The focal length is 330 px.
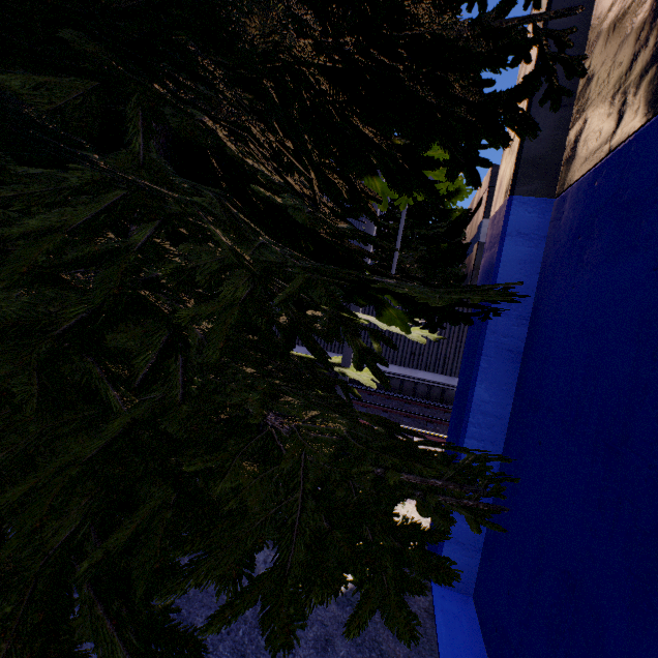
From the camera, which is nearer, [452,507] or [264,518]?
[264,518]

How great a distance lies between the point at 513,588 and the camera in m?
3.15

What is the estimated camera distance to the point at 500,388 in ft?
13.4

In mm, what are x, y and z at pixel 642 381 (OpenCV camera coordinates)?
(1905, 318, 2010)

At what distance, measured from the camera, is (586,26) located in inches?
152

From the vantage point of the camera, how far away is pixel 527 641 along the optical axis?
2739mm

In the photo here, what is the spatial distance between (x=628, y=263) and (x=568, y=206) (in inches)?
58.7

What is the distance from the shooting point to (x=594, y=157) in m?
3.15

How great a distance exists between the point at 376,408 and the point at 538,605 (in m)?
9.15

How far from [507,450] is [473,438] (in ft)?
1.28

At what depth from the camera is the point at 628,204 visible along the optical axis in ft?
8.15

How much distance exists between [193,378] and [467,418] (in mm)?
3385

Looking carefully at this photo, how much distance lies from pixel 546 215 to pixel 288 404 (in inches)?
153

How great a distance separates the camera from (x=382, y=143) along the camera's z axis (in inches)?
96.8

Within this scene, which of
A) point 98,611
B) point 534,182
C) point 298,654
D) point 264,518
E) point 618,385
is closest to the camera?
point 264,518

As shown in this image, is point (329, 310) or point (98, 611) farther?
point (329, 310)

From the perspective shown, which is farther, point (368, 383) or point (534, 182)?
point (368, 383)

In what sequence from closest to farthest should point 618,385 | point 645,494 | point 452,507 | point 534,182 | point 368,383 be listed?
point 645,494 → point 618,385 → point 452,507 → point 534,182 → point 368,383

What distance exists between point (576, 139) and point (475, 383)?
116 inches

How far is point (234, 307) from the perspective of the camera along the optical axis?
1.87 meters

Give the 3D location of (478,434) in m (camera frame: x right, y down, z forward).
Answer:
(1.87, 1.32, 4.15)

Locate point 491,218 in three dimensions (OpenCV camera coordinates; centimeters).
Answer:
(236, -159, 480)

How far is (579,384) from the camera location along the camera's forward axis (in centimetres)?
268
